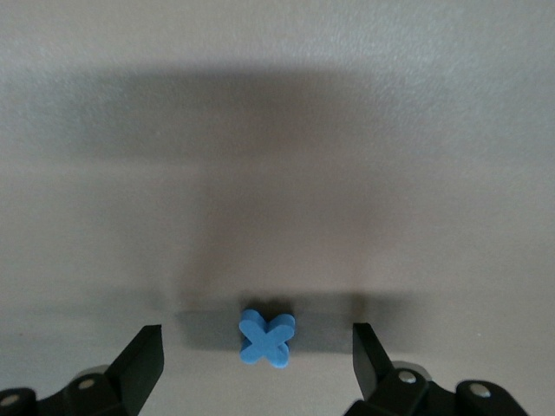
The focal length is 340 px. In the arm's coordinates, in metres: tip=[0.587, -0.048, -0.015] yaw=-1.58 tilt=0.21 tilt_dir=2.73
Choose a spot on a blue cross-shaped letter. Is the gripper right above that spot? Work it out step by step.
Blue cross-shaped letter: at (264, 338)
Going straight down, the gripper lands at: (257, 331)
Gap right in the picture ~ 0.006 m
Gap up in the picture ~ 0.009 m, after correcting for the viewing angle (in raw pixels, the point is below the landing spot)
Picture right, in the arm's axes = (cos(yaw), sin(yaw)) = (cos(-1.58), sin(-1.58)) = (-0.009, -1.000)
Picture up, in the arm's axes = (-sin(yaw), cos(yaw)) = (1.000, -0.009)
Move = gap right * picture right + gap up * picture up = 0.006 * (-0.009, -1.000) + 0.009 * (1.000, -0.009) = (0.009, -0.006) m
New position = tip + move = (0.587, -0.048) + (0.009, -0.006) = (0.596, -0.054) m
Distance to move = sqrt(0.009**2 + (-0.006)**2) = 0.011 m
Lined up (within 0.02 m)? 0.011 < 0.02, so yes
